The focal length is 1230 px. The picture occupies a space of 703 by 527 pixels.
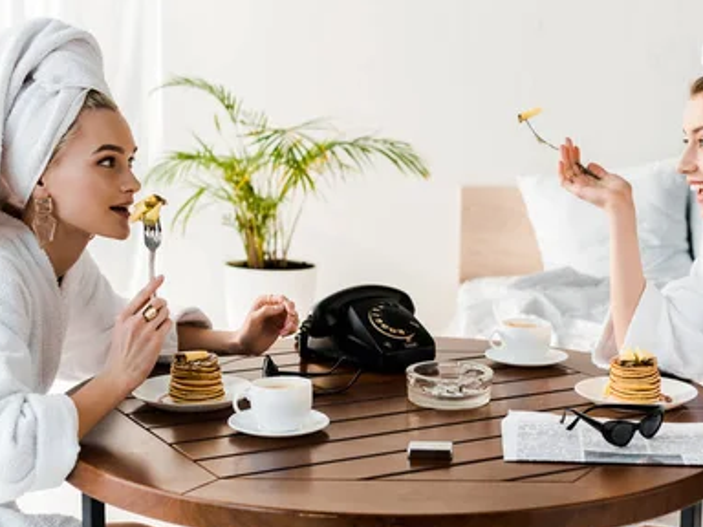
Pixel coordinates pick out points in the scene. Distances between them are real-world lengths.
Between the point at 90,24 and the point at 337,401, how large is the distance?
269 cm

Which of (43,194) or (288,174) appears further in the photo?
(288,174)

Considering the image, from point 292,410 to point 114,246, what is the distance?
2.82m

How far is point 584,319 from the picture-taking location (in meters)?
3.48

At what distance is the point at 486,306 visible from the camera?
12.2 feet

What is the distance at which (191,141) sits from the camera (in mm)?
4556

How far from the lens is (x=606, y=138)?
443 cm

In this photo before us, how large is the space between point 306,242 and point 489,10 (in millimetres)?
1077

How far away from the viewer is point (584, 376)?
201 centimetres

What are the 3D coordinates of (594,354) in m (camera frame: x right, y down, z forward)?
(0.43, 0.16, 2.16)

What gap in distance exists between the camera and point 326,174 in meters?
4.50

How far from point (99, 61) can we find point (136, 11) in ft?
8.64

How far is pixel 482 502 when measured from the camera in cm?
136

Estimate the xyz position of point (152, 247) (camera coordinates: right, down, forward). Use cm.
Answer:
(-31, -2, 195)

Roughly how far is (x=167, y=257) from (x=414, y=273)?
92cm

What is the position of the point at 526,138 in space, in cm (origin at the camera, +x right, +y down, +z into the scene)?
(63, -45, 443)

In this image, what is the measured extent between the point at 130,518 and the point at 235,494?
6.78 feet

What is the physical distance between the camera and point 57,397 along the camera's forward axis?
158cm

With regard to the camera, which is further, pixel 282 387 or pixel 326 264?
pixel 326 264

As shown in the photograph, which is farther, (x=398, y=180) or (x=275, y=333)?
(x=398, y=180)

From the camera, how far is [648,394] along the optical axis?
5.76ft

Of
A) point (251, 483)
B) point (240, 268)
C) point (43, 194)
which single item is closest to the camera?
point (251, 483)

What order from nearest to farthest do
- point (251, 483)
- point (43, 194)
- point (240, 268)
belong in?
point (251, 483)
point (43, 194)
point (240, 268)
